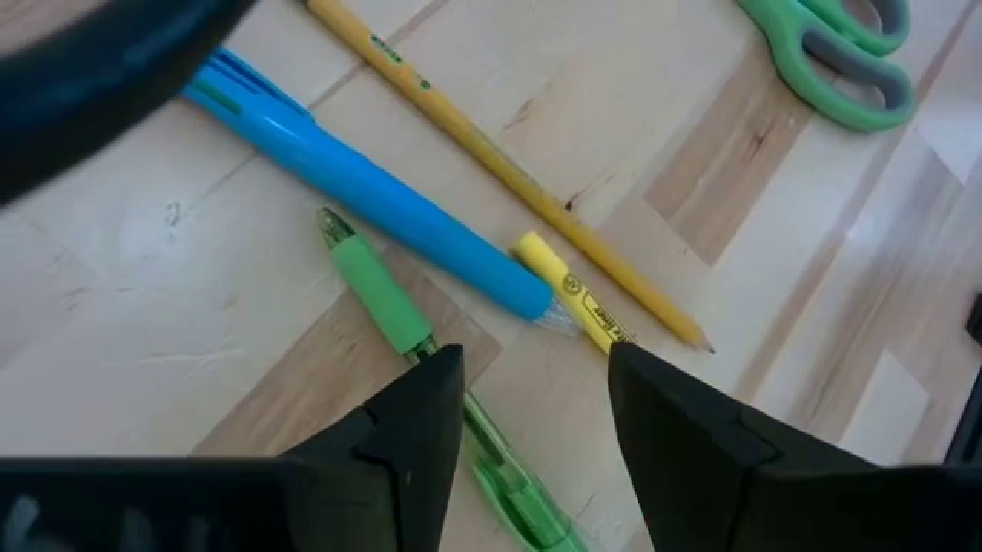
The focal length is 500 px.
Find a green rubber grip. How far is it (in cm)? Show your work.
Position in the image: (404, 324)
Edges: (342, 243), (417, 343)
Size in the image = sqrt((417 - 342)^2 + (343 - 243)^2) = 125 px
Real size ≈ 3.4 cm
Distance = focal length * real size / size in the image = 500 * 3.4 / 125 = 13.6 cm
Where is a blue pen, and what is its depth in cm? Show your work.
Position in the image: (230, 89)
Edges: (201, 69), (554, 328)
Size in the image = sqrt((554 - 201)^2 + (328 - 69)^2) = 438 px
Real size ≈ 12.0 cm
Distance = focal length * real size / size in the image = 500 * 12.0 / 438 = 13.7 cm
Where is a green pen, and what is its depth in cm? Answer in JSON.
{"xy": [516, 492], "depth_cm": 14.2}
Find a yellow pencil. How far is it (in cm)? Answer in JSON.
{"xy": [384, 59], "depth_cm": 14.8}
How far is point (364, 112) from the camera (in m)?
0.148
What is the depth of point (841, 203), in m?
0.211
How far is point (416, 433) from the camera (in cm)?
6.8
